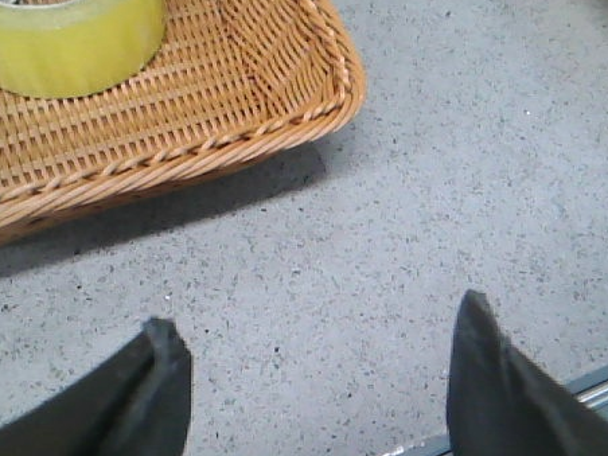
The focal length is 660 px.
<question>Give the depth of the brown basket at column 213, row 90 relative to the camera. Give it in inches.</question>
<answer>14.8</answer>
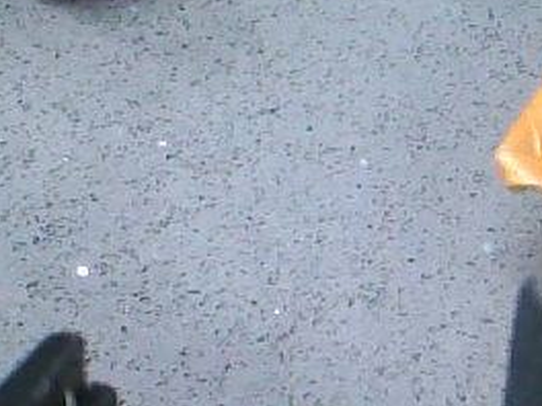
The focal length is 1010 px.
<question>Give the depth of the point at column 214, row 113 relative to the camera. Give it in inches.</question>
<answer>16.2</answer>
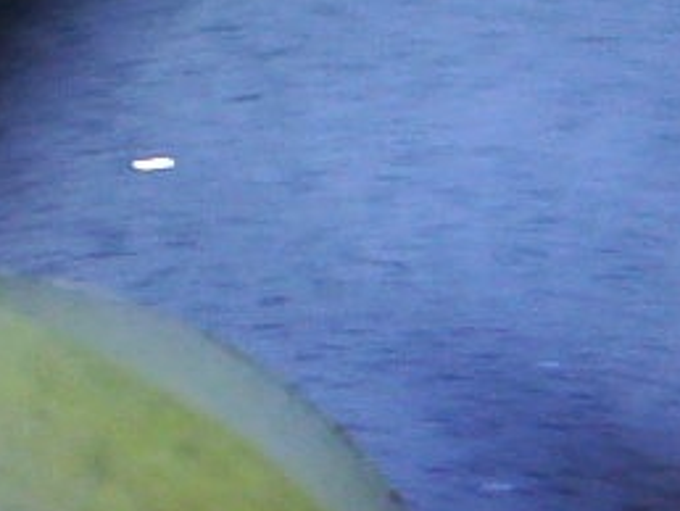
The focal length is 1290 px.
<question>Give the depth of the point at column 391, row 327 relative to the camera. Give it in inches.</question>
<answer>12.2</answer>
